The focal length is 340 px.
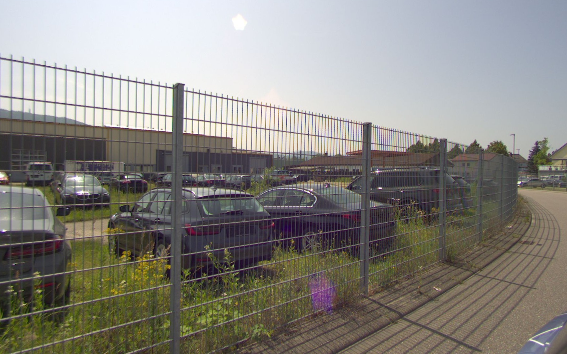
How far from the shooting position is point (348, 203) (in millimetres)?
3967

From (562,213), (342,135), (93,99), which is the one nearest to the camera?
(93,99)

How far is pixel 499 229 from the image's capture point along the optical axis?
8907 mm

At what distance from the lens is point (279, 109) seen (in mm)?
3086

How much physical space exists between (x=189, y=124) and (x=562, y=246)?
28.4 ft

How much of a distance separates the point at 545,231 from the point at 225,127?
10635 mm

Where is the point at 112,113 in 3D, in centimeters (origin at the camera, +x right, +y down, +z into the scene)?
(-111, -40, 213)

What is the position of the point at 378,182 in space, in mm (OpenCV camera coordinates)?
(1222, 69, 4399)

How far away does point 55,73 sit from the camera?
1922 mm

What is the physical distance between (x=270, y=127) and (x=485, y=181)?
262 inches

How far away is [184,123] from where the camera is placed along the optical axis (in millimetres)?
2419

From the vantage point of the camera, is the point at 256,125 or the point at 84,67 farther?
the point at 256,125

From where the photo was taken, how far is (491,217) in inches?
336

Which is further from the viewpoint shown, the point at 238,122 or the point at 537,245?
the point at 537,245

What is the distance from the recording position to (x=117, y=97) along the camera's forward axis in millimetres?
2174

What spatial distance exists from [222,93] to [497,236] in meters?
8.51

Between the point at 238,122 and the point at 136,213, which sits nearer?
the point at 238,122

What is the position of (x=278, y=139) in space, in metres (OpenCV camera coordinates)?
(-0.05, -0.33, 3.11)

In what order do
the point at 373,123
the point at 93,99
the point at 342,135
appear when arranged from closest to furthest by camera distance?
the point at 93,99
the point at 342,135
the point at 373,123

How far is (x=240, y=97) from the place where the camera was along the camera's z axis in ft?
9.39

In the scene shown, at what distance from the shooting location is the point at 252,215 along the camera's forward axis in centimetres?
520

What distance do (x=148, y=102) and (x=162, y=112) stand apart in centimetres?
12

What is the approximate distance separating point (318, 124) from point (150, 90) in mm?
1755
